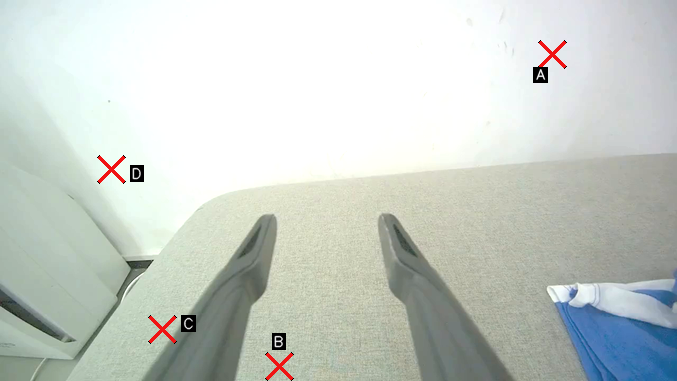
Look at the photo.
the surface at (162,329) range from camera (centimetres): 29.7
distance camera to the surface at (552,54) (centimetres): 51.7
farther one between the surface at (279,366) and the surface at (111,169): surface at (111,169)
